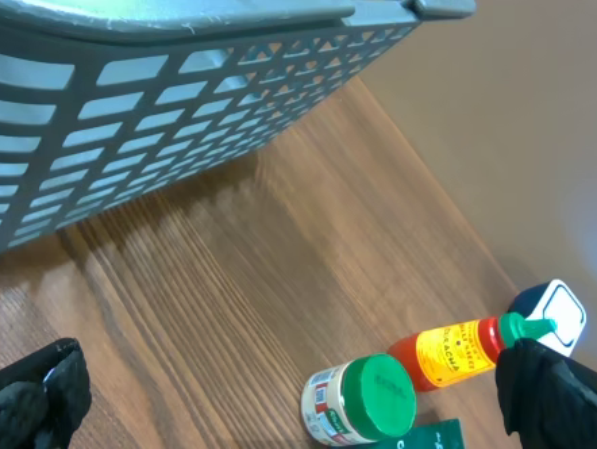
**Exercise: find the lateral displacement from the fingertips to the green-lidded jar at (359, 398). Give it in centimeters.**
It comes to 4.8 centimeters right.

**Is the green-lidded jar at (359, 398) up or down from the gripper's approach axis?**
You'd move down.

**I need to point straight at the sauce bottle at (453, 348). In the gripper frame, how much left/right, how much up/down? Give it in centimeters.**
Go 15.4 centimeters right and 24.8 centimeters down.

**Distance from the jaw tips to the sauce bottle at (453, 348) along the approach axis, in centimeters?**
Close to 26.1 centimeters.

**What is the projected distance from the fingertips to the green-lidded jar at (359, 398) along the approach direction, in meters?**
Something like 0.173 meters.

